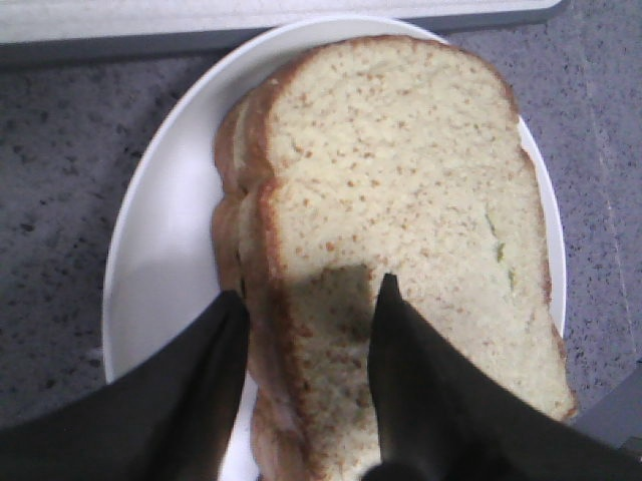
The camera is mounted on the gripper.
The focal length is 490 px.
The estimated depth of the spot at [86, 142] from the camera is 13.5 centimeters.
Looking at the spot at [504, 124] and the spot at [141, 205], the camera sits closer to the spot at [141, 205].
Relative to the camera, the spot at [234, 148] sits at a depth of 13.6 centimeters.
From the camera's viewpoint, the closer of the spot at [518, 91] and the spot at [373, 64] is the spot at [373, 64].
